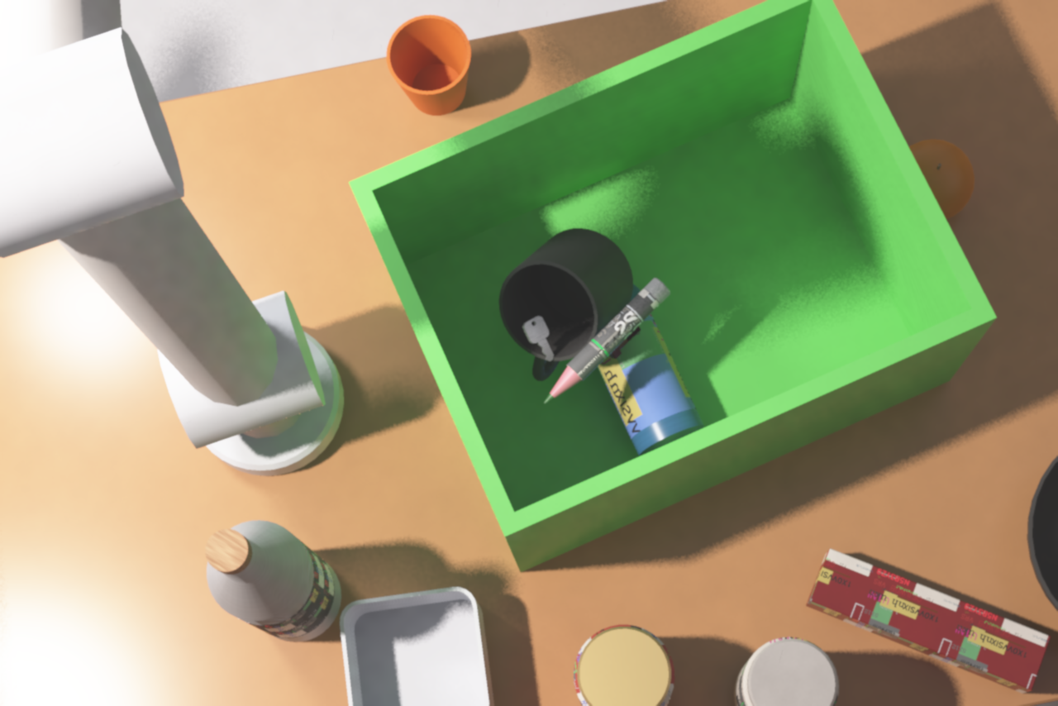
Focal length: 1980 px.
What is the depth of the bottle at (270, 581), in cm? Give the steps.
Actual size: about 7.3 cm
Opposite edges: (249, 623), (294, 535)
Apparent size = sqrt((294 - 249)^2 + (623 - 535)^2) = 99 px
Depth = focal length * actual size / apparent size = 1980 * 7.3 / 99 = 146.0 cm
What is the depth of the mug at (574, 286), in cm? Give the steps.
Actual size: about 11.4 cm
Opposite edges: (513, 339), (619, 249)
Apparent size = sqrt((619 - 513)^2 + (339 - 249)^2) = 139 px
Depth = focal length * actual size / apparent size = 1980 * 11.4 / 139 = 162.4 cm
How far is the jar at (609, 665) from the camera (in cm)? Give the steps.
Actual size: about 7.5 cm
Opposite edges: (574, 665), (673, 665)
Apparent size = 673 - 574 = 99 px
Depth = focal length * actual size / apparent size = 1980 * 7.5 / 99 = 150.0 cm
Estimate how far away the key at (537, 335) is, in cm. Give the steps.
Actual size: about 3.6 cm
Opposite edges: (530, 320), (550, 360)
Apparent size = sqrt((550 - 530)^2 + (360 - 320)^2) = 45 px
Depth = focal length * actual size / apparent size = 1980 * 3.6 / 45 = 158.4 cm
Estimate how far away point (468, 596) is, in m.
1.600
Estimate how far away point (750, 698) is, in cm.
149.3
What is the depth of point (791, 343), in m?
1.696
